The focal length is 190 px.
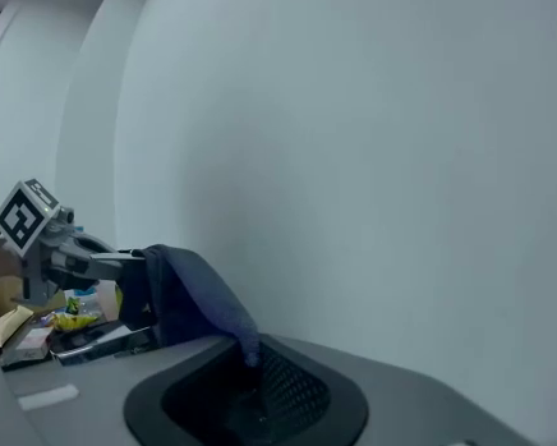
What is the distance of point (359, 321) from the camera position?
0.482 feet

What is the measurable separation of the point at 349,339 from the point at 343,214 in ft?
0.359

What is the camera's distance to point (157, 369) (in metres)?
0.051

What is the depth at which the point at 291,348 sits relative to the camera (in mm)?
81

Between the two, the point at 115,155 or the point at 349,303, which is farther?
the point at 115,155

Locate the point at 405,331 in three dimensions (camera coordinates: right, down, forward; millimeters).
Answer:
(102, 82, 125)

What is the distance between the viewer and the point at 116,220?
1.631ft

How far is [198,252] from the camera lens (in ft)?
0.866

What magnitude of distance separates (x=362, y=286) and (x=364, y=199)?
0.069 m

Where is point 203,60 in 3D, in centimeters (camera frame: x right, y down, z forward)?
(-11.5, -27.5, 25.7)

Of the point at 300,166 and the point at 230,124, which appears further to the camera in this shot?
the point at 230,124

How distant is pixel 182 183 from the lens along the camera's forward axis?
0.934 ft

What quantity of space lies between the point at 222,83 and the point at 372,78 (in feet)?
0.644

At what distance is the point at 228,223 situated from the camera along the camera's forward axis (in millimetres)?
229

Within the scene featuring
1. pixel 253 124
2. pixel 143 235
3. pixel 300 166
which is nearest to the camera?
pixel 300 166

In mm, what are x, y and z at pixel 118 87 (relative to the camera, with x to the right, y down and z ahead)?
(-588, -539, 507)

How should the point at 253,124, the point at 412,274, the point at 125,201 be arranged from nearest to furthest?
the point at 412,274 < the point at 253,124 < the point at 125,201

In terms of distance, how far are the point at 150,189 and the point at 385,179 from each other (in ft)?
1.348

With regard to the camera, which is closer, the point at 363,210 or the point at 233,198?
the point at 363,210

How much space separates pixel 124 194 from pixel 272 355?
585 mm

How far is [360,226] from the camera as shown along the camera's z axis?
14.8cm

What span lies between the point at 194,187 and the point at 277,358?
0.833 ft

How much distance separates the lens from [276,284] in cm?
19.4
